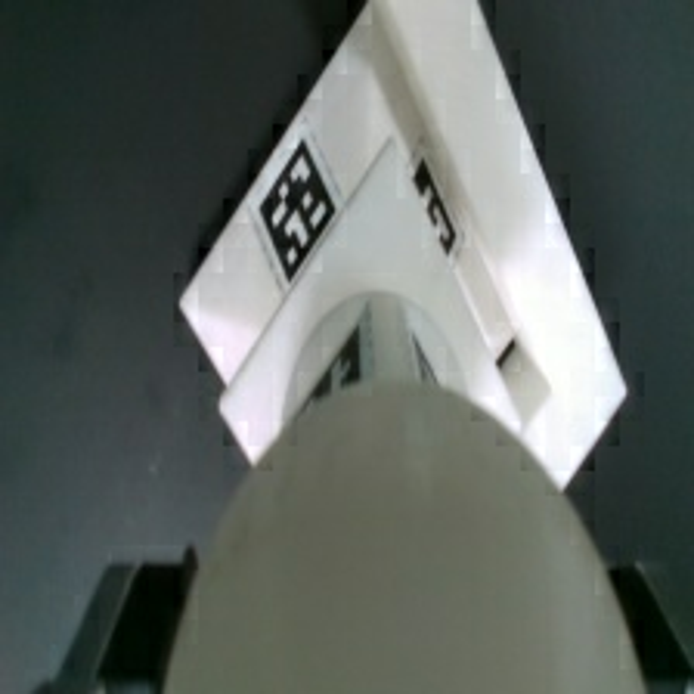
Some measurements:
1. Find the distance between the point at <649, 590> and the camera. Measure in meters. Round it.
0.09 m.
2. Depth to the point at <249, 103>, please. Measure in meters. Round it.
0.17 m.
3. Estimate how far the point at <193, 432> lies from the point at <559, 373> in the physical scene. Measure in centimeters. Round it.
13 cm.
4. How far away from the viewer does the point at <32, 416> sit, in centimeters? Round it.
18 cm.
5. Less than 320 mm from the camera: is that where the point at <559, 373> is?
Yes.
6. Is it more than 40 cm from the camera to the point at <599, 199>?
No.
